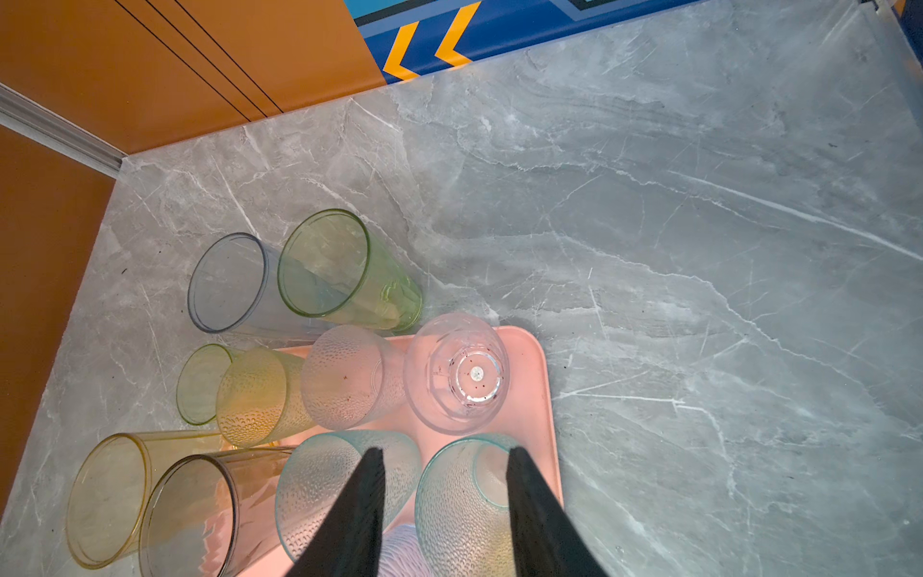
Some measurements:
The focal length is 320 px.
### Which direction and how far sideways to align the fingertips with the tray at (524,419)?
Something like 6.6 cm right.

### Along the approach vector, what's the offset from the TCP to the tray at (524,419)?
About 15.6 cm.

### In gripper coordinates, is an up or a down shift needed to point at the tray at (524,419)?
It's down.

